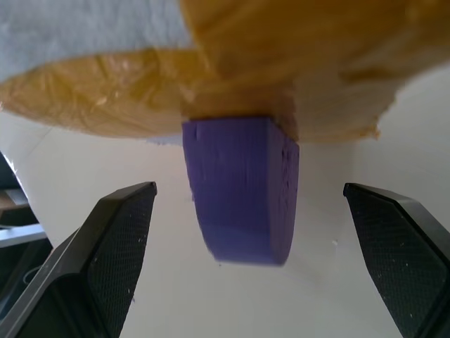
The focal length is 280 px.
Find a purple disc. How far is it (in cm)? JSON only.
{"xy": [242, 193], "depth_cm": 7.1}
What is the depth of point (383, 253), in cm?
7.9
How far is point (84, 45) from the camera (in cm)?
4.4
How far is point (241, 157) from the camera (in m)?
0.07
